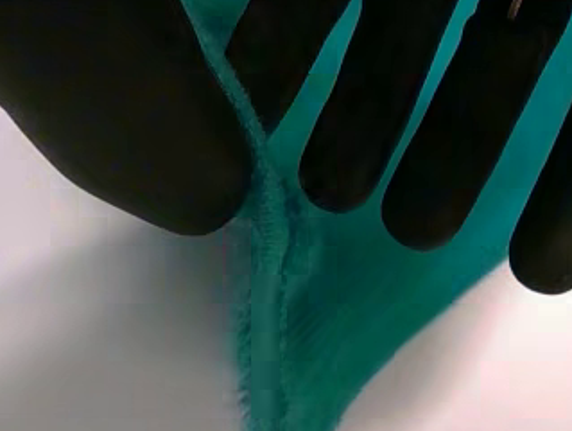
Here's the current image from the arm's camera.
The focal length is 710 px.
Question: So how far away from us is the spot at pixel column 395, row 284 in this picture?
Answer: The camera is 22.4 centimeters from the spot at pixel column 395, row 284.

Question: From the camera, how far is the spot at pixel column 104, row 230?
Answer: That's 21.8 centimeters.

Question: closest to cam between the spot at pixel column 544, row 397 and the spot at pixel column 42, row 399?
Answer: the spot at pixel column 42, row 399

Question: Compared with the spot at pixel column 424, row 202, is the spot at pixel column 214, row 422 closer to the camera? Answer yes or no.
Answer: No.

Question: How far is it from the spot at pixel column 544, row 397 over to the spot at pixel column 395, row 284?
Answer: That's roughly 6.4 centimeters.

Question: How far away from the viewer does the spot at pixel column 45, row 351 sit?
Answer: Roughly 19.9 centimeters.

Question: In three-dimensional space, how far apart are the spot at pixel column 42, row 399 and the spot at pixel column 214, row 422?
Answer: Somewhere around 4.7 centimeters.

